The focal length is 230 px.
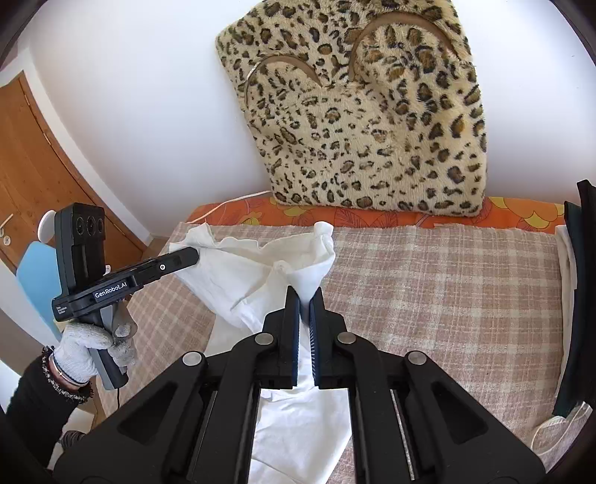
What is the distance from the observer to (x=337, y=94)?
25.4 cm

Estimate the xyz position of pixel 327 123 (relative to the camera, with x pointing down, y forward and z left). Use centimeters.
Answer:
(-15.3, 28.7, -3.9)

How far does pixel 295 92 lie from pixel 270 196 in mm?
241

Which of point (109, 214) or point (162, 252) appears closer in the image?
point (162, 252)

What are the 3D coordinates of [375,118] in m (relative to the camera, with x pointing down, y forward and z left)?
(-0.146, 0.251, -0.096)

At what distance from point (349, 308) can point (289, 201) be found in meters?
0.233

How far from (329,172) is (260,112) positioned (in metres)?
0.148

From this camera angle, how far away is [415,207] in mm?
278

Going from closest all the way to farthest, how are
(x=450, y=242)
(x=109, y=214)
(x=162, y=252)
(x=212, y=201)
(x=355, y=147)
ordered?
(x=450, y=242)
(x=355, y=147)
(x=162, y=252)
(x=212, y=201)
(x=109, y=214)

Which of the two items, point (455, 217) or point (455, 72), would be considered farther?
point (455, 217)

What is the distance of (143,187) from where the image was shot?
35.26 inches

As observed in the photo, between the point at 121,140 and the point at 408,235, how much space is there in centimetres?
100.8

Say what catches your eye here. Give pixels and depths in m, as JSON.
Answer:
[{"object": "pink-and-cream checked blanket", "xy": [447, 290], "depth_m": 0.202}]

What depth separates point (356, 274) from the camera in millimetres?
268

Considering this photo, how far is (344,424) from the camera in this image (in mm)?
154

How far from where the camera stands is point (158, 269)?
7.05 inches

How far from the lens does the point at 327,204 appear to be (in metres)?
0.365

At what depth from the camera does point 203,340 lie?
292 millimetres
